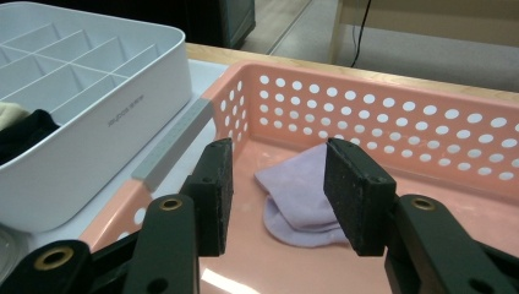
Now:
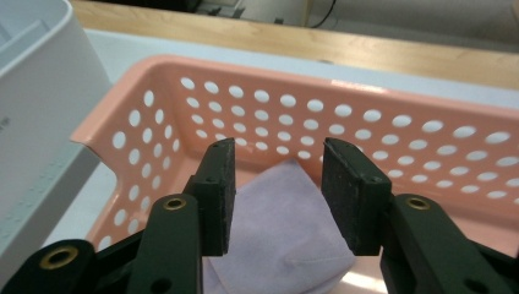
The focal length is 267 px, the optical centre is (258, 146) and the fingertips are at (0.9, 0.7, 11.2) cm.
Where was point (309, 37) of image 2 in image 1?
[339, 71]
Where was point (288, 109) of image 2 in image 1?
[331, 98]
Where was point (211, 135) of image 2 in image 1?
[271, 121]
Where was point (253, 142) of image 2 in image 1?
[302, 127]
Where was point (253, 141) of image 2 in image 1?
[302, 126]
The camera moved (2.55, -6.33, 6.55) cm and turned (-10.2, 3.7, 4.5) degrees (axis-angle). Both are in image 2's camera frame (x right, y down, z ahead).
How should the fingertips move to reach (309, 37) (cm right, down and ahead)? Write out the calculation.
Match in image 1: (339, 71)
Lens distortion: small
With the camera's turn undone = (339, 71) rotated by (10.2, -3.7, -4.5) degrees = (317, 12)
Disparity in y = 12 - 37 = -25 px
Pixels from centre = 12 - 146 = -134 px
Depth = (focal length · move down - pixels from centre · move ahead) / disparity = (267 · (-6.33) - (-134) · 6.55) / (-25) = (-1690.11 - (-877.7)) / (-25) = -812.41 / (-25) = 32.5 cm
Right of the camera = (x - centre x) · depth / focal length = (309 - 258) · 32.5 / 267 = 6.2 cm
Down from the camera = (y - centre y) · depth / focal length = (37 - 146) · 32.5 / 267 = -13.3 cm
Offset = (right, down, depth) - fingertips = (6.2, -13.3, 32.5) - (0.9, 0.7, 11.2) = (5.3, -14.0, 21.3) cm
Would closing now pinch that exact spot? no
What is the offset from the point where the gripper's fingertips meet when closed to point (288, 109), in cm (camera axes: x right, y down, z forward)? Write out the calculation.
Match in image 1: (331, 98)
Lens distortion: small
With the camera's turn undone = (331, 98) rotated by (10.2, -3.7, -4.5) degrees = (310, 43)
Disparity in y = 43 - 109 = -66 px
Pixels from centre = 43 - 146 = -103 px
Depth = (focal length · move down - pixels from centre · move ahead) / disparity = (267 · (-6.33) - (-103) · 6.55) / (-66) = (-1690.11 - (-674.65)) / (-66) = -1015.46 / (-66) = 15.4 cm
Right of the camera = (x - centre x) · depth / focal length = (288 - 258) · 15.4 / 267 = 1.7 cm
Down from the camera = (y - centre y) · depth / focal length = (109 - 146) · 15.4 / 267 = -2.1 cm
Offset = (right, down, depth) - fingertips = (1.7, -2.1, 15.4) - (0.9, 0.7, 11.2) = (0.8, -2.8, 4.2) cm
Would closing now pinch that exact spot? no
